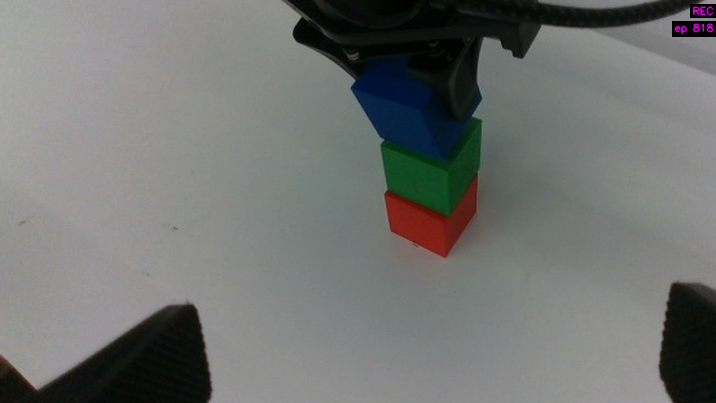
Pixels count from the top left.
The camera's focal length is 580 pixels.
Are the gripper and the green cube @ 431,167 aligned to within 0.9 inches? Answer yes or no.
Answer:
No.
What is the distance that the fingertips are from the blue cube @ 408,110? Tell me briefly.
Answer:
8.2 inches, roughly.
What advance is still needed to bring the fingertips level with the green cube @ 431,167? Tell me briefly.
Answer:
About 9.9 inches, forward only.
